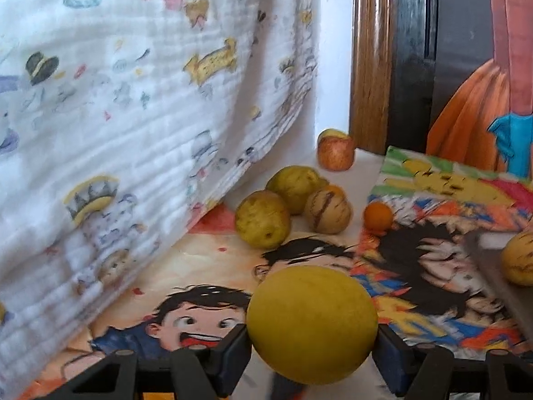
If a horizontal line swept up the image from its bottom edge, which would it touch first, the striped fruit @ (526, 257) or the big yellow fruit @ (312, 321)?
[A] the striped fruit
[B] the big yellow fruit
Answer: [B]
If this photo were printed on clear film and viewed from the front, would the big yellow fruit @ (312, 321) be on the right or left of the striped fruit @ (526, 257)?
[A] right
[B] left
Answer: [B]
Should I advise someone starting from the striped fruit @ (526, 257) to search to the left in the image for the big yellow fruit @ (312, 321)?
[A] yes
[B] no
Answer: [A]
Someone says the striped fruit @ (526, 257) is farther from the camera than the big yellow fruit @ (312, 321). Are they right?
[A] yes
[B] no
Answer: [A]
